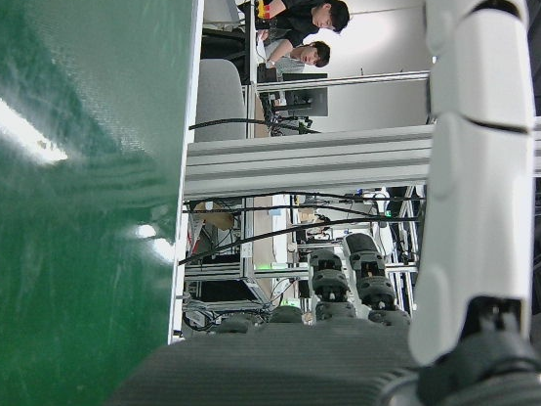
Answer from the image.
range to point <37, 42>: 6.8 in
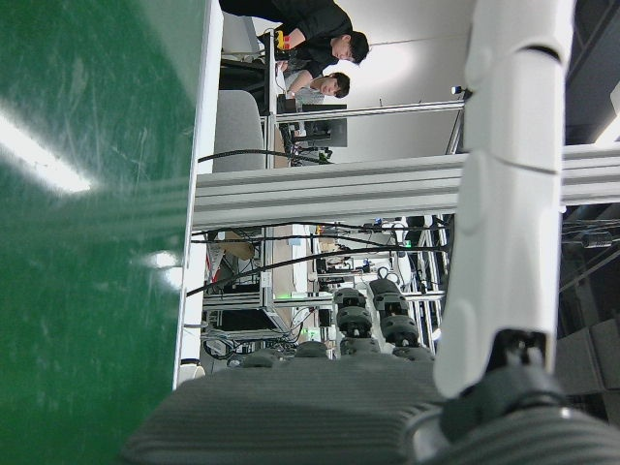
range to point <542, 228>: 2.6 in
